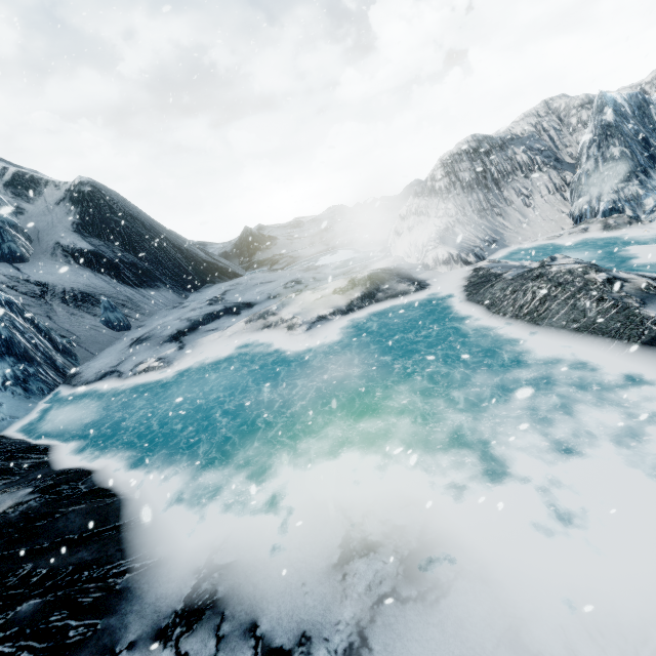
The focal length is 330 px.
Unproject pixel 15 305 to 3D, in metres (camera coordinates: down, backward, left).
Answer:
(-1.04, -15.52, 14.77)

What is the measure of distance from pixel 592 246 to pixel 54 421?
20.3m

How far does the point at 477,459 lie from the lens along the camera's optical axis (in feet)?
16.7

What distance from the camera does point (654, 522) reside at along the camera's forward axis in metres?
3.68

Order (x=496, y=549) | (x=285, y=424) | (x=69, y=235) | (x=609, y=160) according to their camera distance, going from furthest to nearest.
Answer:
(x=69, y=235) > (x=609, y=160) > (x=285, y=424) > (x=496, y=549)

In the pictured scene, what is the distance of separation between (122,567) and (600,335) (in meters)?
9.25

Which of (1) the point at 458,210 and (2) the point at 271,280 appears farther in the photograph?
(2) the point at 271,280

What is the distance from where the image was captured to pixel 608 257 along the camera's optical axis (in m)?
10.9

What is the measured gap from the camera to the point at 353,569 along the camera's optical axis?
151 inches

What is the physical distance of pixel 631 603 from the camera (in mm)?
3109

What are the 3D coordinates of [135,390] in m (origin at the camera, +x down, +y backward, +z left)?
(2.19, -11.60, 6.80)

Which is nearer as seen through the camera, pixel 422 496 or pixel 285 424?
pixel 422 496

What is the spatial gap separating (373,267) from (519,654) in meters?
16.2

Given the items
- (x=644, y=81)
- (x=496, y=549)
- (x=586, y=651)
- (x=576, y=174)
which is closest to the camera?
(x=586, y=651)

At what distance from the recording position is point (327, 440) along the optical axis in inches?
254

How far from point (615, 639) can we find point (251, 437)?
6.12m

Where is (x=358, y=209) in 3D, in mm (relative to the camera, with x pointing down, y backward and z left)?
(-27882, -77250, -7121)

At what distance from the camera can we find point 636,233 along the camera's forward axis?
12.0 m

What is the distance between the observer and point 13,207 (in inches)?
951

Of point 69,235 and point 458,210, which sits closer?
point 458,210

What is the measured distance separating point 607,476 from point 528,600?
6.84 ft

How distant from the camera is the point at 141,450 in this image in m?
7.93

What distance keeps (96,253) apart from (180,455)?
20.8 m
